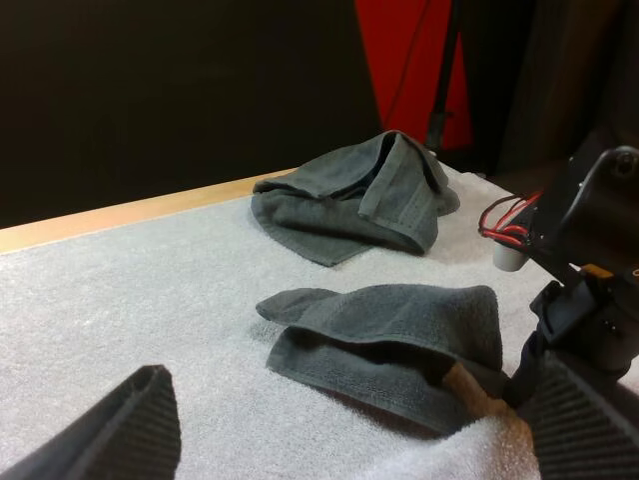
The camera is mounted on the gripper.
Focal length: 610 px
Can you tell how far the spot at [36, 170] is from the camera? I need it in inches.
32.0 inches
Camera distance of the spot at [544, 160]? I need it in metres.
1.231 metres
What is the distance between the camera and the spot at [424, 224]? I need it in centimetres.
69.2 centimetres
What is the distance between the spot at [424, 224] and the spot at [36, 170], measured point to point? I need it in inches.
20.4 inches
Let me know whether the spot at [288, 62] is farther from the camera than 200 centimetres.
No
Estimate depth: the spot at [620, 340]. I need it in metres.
0.353 metres
